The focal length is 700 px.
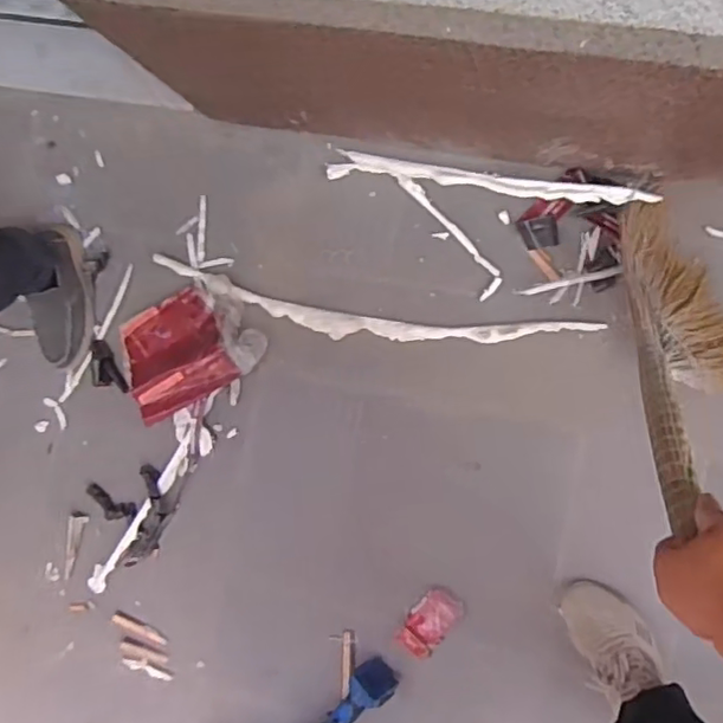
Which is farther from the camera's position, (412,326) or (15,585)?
(15,585)

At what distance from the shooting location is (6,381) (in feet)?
4.642

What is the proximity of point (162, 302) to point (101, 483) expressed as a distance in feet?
1.164

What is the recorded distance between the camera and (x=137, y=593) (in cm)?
133.0

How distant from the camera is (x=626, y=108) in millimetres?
833

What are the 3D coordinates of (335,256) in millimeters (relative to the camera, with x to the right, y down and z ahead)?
(-46, -196, 1284)

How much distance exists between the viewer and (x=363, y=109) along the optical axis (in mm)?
1124

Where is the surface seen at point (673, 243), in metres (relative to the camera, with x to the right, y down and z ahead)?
(0.511, -0.194, 1.100)

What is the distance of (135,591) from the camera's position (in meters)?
1.333

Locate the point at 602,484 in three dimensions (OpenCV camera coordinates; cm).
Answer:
(40.4, 20.4, 115.1)

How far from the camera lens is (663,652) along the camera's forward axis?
1.093 metres

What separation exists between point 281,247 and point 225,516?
50.6 cm

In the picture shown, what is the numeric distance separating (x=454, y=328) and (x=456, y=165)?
0.937 feet

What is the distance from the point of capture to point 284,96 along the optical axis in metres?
1.133

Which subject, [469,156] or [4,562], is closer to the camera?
[469,156]

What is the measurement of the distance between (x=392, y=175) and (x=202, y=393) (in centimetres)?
52.4

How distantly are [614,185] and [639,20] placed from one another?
439 mm

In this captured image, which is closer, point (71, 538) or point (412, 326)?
point (412, 326)

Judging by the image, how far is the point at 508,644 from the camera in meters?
1.188

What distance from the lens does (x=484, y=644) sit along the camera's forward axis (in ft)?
3.926

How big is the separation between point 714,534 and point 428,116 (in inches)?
29.69
